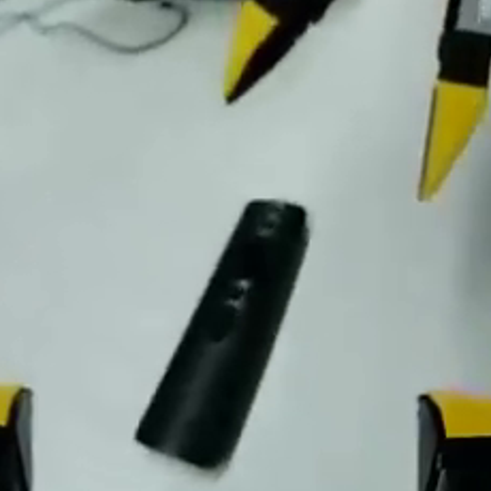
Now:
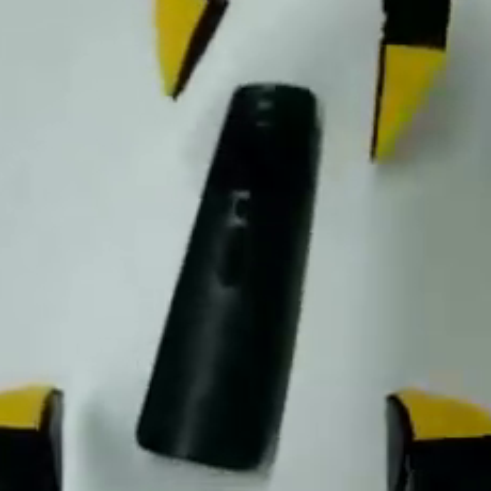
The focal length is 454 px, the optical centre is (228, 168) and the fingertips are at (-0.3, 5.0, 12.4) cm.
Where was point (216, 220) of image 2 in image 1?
[216, 298]
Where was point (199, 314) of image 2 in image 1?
[193, 358]
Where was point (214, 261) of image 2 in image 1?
[209, 325]
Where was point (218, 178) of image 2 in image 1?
[225, 265]
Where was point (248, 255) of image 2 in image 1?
[239, 317]
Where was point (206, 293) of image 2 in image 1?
[200, 345]
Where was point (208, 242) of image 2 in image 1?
[211, 304]
